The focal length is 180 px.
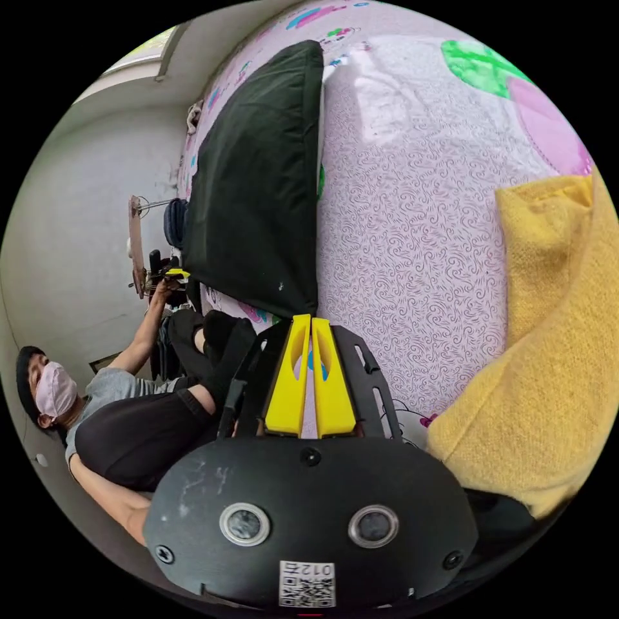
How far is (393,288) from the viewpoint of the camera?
0.653ft

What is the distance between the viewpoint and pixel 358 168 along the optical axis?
0.184 meters

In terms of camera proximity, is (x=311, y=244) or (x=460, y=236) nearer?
(x=460, y=236)

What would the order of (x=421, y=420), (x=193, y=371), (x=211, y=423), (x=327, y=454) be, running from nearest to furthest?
(x=327, y=454), (x=421, y=420), (x=211, y=423), (x=193, y=371)

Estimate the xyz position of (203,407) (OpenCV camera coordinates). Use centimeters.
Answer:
(-27.7, 24.0, 39.8)

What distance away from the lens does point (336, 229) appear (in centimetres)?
23.3

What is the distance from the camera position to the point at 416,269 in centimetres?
17.5

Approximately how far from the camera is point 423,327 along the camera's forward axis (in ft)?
0.596

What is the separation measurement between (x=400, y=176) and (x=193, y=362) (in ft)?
3.220

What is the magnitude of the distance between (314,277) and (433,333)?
175mm

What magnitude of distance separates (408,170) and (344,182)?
0.287ft

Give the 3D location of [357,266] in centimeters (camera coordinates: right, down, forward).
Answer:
(6.4, -6.4, 22.5)

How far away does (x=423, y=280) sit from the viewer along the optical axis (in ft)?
0.563

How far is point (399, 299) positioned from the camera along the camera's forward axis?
0.196m

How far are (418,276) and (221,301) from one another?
68.3cm

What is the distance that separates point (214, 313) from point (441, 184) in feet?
1.862

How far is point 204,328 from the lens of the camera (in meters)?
0.509

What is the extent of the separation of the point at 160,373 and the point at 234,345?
3.810 feet

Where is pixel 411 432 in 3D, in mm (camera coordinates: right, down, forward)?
(153, 171, 210)

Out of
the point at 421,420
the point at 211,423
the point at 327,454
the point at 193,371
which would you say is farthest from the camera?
the point at 193,371

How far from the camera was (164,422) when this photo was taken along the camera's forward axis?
0.290 metres

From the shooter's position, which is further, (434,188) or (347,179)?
(347,179)

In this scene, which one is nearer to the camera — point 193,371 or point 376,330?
point 376,330
